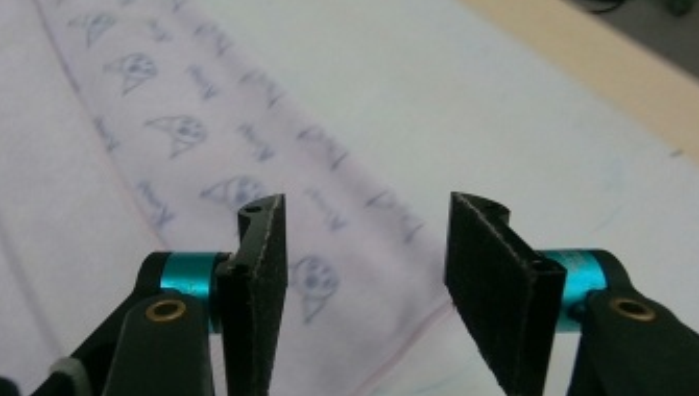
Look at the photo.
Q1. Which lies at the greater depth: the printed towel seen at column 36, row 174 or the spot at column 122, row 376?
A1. printed towel seen at column 36, row 174

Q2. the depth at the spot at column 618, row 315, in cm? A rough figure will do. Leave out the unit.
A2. 7

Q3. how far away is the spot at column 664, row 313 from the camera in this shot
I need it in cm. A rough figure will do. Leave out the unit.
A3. 7

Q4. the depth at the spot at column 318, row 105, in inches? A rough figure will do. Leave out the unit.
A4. 10

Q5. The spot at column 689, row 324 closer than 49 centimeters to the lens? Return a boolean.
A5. true

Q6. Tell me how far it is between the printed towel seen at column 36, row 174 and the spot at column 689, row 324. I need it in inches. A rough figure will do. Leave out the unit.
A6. 13

